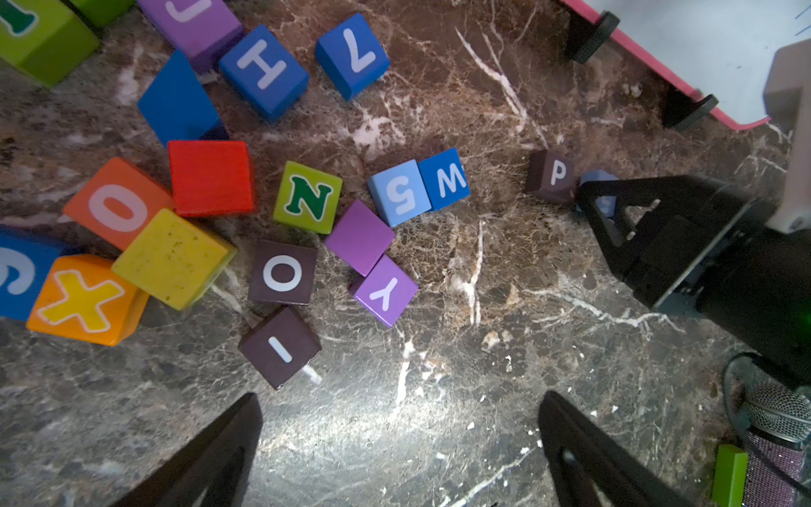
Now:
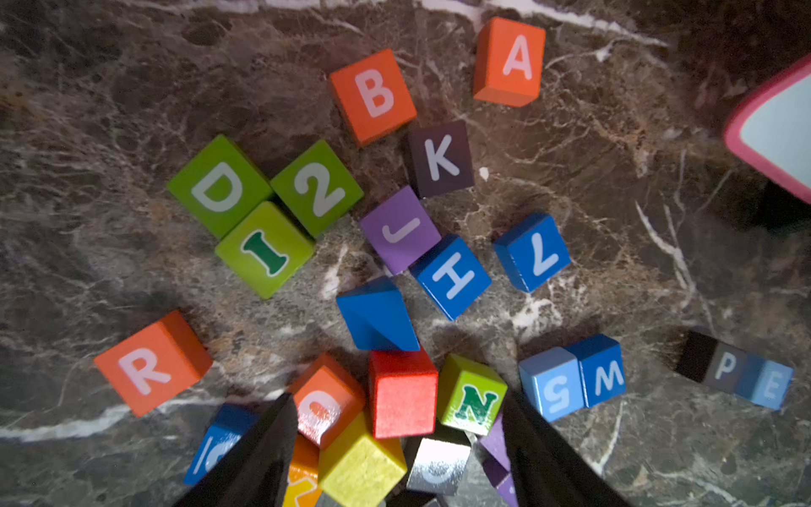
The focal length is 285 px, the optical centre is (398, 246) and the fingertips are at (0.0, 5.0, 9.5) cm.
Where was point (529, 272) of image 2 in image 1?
[349, 69]
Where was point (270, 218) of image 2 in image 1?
out of view
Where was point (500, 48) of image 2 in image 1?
out of view
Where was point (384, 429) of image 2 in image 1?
[186, 206]
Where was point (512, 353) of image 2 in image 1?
[359, 171]
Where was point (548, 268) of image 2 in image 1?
[366, 65]
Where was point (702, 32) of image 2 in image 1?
out of view
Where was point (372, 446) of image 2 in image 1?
[176, 223]
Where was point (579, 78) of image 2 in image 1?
out of view
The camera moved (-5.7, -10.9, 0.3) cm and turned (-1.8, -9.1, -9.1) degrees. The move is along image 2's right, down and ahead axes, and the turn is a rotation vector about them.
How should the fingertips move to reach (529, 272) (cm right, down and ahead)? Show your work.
Same point in image 1: (349, 69)
Lens distortion: small
Without the rotation = (349, 69) rotated by (1.8, 9.1, 9.1) degrees = (424, 56)
Disparity in y = 56 − 272 = -216 px
Pixels from centre = 56 − 246 = -190 px
Depth = (focal length × move down − pixels from centre × move ahead) ÷ disparity = (285 × (-10.9) − (-190) × 0.3) ÷ (-216) = (-3106.5 − (-57)) ÷ (-216) = -3049.5 ÷ (-216) = 14.1 cm
Right of the camera = (x − centre x) × depth ÷ focal length = (529 − 398) × 14.1 ÷ 285 = 6.5 cm
Down from the camera = (y − centre y) × depth ÷ focal length = (272 − 246) × 14.1 ÷ 285 = 1.3 cm
Offset = (right, down, depth) − fingertips = (6.5, 1.3, 14.1) − (0.0, 5.0, 9.5) = (6.5, -3.7, 4.6) cm
Between the fingers? no
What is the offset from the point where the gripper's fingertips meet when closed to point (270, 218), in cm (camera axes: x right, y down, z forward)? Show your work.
Same point in image 1: out of view, so can't triangulate
Estimated depth ≈ 11.8 cm
Right of the camera = (x − centre x) × depth ÷ focal length = (270 − 398) × 11.8 ÷ 285 = -5.3 cm
Down from the camera = (y − centre y) × depth ÷ focal length = (218 − 246) × 11.8 ÷ 285 = -1.2 cm
Offset = (right, down, depth) − fingertips = (-5.3, -1.2, 11.8) − (0.0, 5.0, 9.5) = (-5.3, -6.2, 2.3) cm
Between the fingers? no
